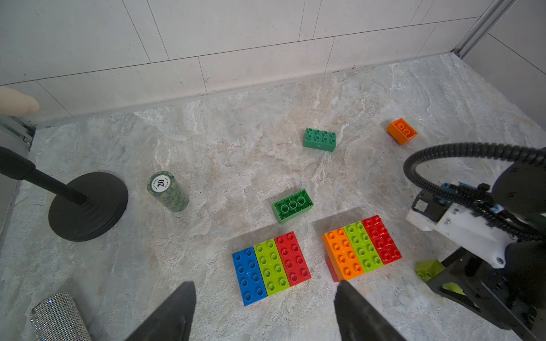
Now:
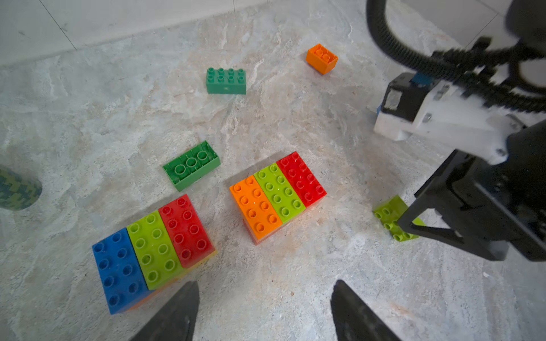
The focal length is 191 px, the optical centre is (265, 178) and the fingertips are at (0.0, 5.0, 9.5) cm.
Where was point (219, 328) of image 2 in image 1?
[303, 339]
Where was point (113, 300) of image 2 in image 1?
[248, 297]
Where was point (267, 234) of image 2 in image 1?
[352, 278]
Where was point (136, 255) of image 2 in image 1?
[260, 269]
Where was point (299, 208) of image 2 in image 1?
[379, 264]
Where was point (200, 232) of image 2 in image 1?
[304, 264]
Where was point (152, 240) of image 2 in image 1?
[271, 261]
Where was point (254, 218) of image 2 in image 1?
[343, 263]
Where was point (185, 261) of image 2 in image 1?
[293, 282]
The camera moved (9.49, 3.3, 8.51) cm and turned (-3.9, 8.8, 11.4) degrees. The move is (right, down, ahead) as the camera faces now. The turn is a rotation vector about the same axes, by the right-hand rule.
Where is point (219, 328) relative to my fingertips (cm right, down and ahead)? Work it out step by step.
Match in image 1: (303, 339)
Lens distortion: small
Corrected for the turn = (303, 339) rotated by (3.9, -8.8, -11.4) degrees = (299, 307)
Disparity in x = 299 - 219 = 80 px
Pixels from centre = 299 - 265 = 34 px
Depth = (focal length * move right - pixels from centre * move ahead) / disparity = (191 * 9.49 - 34 * 8.51) / 80 = (1812.59 - 289.34) / 80 = 1523.25 / 80 = 19.0 cm
Right of the camera ~ -4.6 cm
Down from the camera ~ 14.0 cm
From the fingertips = (right, down, depth) - fingertips = (-4.6, 14.0, 19.0) - (0.0, 5.0, 9.5) = (-4.6, 9.0, 9.5) cm
Is that point where the fingertips would close? no
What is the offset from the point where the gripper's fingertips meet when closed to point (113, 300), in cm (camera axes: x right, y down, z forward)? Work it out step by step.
Match in image 1: (248, 297)
Lens distortion: small
Corrected for the turn = (248, 297) rotated by (3.9, -8.8, -11.4) degrees = (242, 285)
Disparity in x = 242 - 113 = 129 px
Pixels from centre = 242 - 265 = -23 px
Depth = (focal length * move right - pixels from centre * move ahead) / disparity = (191 * 9.49 - (-23) * 8.51) / 129 = (1812.59 - (-195.73)) / 129 = 2008.32 / 129 = 15.6 cm
Right of the camera ~ -12.4 cm
Down from the camera ~ 9.3 cm
From the fingertips = (right, down, depth) - fingertips = (-12.4, 9.3, 15.6) - (0.0, 5.0, 9.5) = (-12.4, 4.3, 6.1) cm
Is that point where the fingertips would close? no
